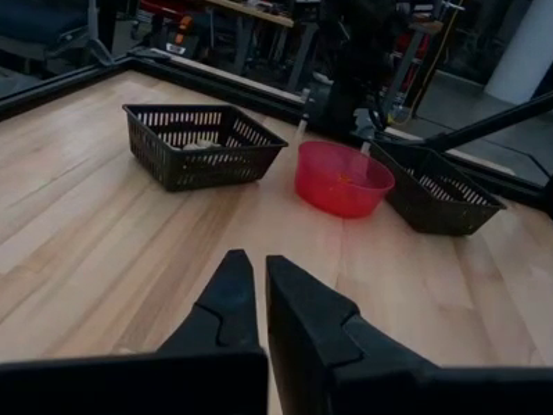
what is distance of pixel <430, 115> to the camera
=> about 3.45 metres
Distance of pixel <47, 146> from the lens?
=> about 0.45 metres
Which is at less depth: pixel <355, 261> or pixel <444, 106>?
=> pixel <355, 261>
Distance of pixel <311, 314> from camera < 0.04 metres?
=> no
Depth of pixel <33, 78> from the viewer?
=> about 1.91 metres
What depth does the camera see pixel <64, 43> at?
=> about 1.71 metres
